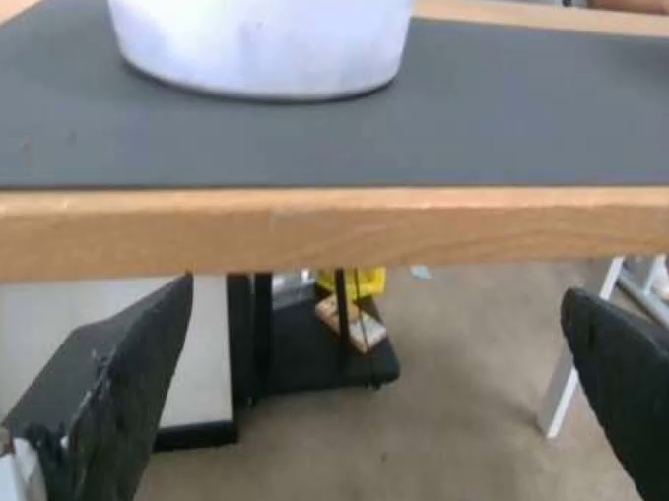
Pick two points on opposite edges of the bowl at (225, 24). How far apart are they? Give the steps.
Real span: about 18.8 cm
Edge pixels: (113, 24), (409, 24)
Apparent span = 409 - 113 = 296 px
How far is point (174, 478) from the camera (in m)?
1.047
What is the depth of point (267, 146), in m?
0.232
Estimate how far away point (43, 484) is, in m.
0.074
